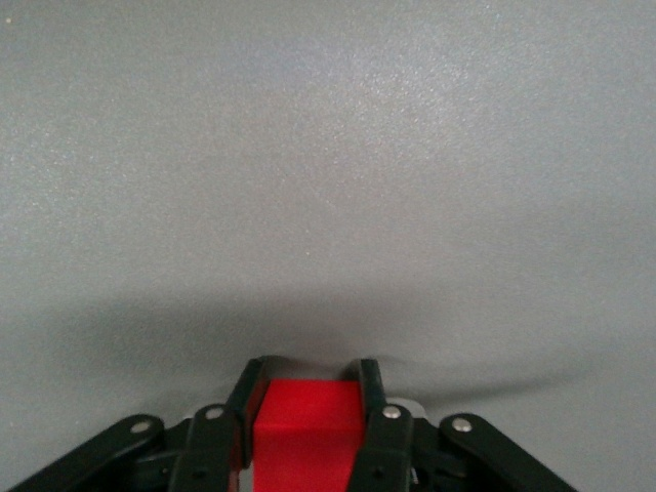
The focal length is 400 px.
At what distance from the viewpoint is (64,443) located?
15.6 cm

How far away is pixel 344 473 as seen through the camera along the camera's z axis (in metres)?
0.126

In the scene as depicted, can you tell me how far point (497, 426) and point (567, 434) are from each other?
2.9 cm

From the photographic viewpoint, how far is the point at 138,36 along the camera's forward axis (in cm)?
14.7

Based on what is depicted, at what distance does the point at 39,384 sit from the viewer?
0.155m

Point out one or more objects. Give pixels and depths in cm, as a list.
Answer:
- red cube (305, 431): 12.4 cm

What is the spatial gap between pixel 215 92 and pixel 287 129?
3.0 centimetres

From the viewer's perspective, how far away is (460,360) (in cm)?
15.7

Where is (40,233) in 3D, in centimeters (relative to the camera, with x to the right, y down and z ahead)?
(-11.1, -0.6, 15.1)

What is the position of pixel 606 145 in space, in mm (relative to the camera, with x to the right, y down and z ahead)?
(107, -40, 153)

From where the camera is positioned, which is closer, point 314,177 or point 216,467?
point 216,467

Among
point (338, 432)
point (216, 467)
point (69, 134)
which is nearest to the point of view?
point (216, 467)

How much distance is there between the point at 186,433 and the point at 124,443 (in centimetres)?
1.7

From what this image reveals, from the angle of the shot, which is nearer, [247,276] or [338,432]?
[338,432]

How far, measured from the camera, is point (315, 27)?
0.486 ft

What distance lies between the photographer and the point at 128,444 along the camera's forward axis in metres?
0.102

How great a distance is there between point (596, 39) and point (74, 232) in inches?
8.39

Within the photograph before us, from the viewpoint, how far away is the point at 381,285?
0.155 m
